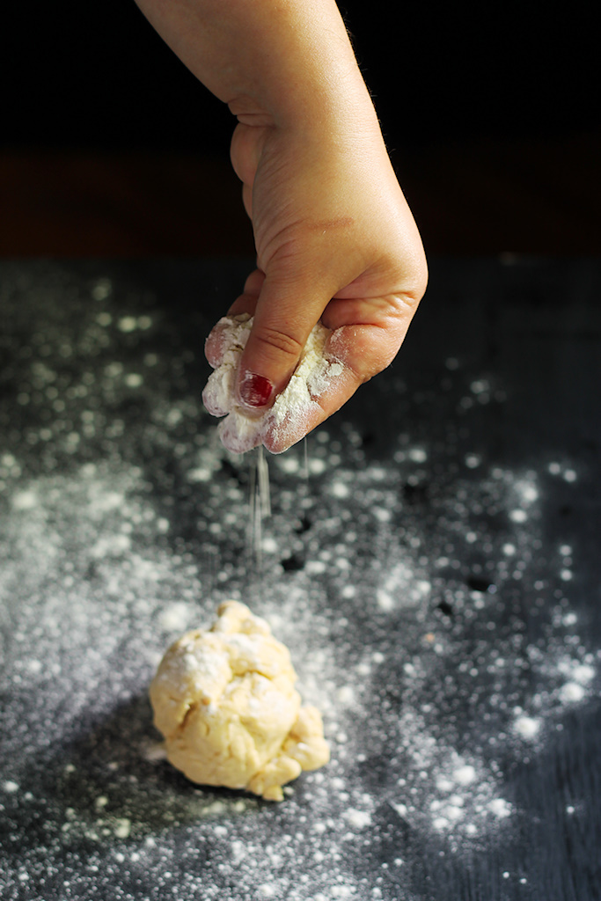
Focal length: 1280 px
[request] From this vantage point, how far off is the floured dough at <236, 707> in cm?
[reply] The distance from the camera to the floured dough at <236, 707> is 52.9 cm.
[request] Seen from the camera, which is farther off, the surface at <317, 174> or the surface at <274, 728>?
[reply] Comparing the surface at <317, 174> with the surface at <274, 728>, the object at greater depth is the surface at <274, 728>.
[request] Depth of the surface at <91, 652> from the viewer in cm?
[reply] From the lens, the surface at <91, 652> is about 58.2 cm away.
